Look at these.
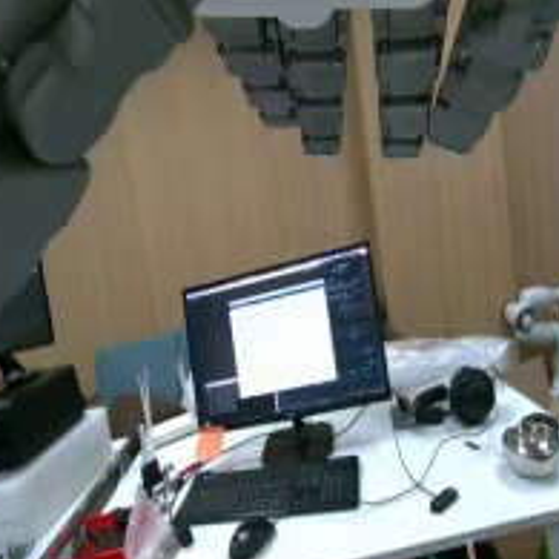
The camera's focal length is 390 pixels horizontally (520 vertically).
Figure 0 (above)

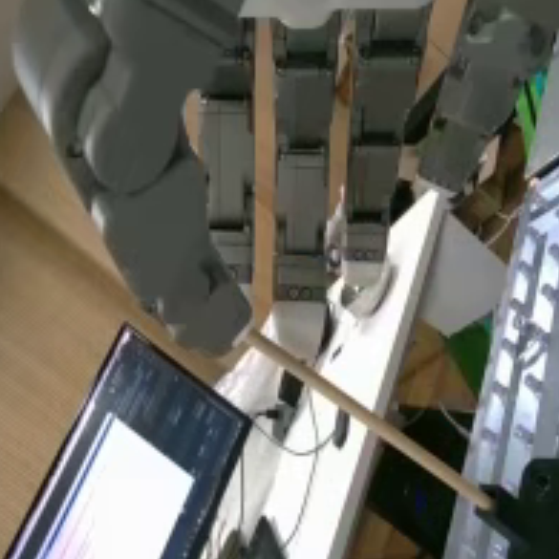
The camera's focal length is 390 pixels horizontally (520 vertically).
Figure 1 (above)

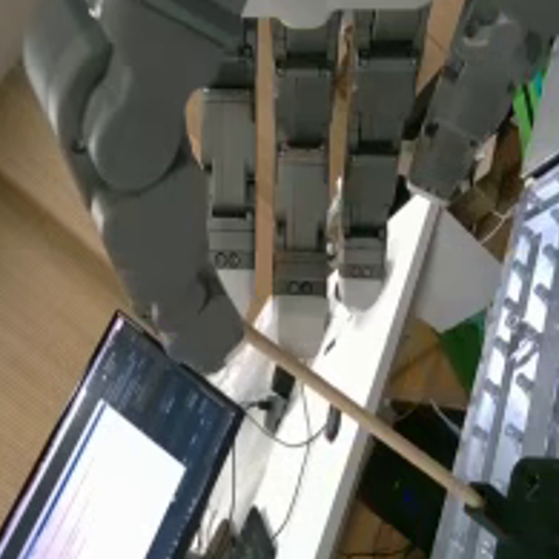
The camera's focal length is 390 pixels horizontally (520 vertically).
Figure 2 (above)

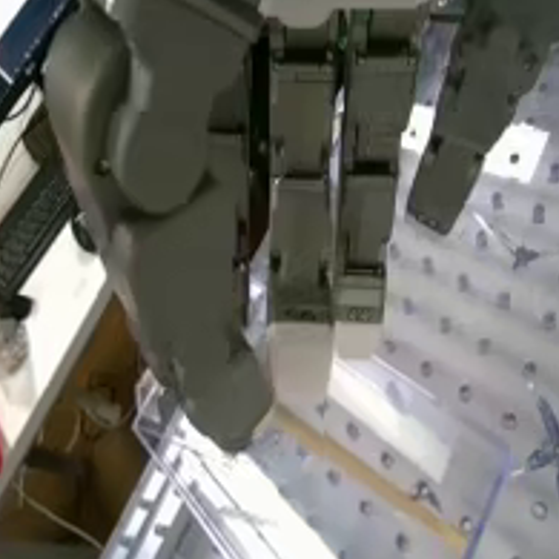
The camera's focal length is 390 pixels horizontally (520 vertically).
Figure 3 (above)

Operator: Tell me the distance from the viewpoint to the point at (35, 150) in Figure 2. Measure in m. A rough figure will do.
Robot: 2.3 m
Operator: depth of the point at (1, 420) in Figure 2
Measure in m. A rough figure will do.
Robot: 2.2 m
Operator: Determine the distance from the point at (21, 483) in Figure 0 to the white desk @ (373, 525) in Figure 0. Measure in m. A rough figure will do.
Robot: 0.9 m
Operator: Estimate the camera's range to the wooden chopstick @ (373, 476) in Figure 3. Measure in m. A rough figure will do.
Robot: 0.2 m
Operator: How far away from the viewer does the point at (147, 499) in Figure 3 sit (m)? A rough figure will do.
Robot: 0.3 m
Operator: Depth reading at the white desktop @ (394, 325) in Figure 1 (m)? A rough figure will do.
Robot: 0.6 m
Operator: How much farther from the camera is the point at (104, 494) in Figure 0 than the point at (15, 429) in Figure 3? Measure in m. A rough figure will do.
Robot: 0.7 m
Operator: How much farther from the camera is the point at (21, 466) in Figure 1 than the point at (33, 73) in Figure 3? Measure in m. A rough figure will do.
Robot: 1.5 m
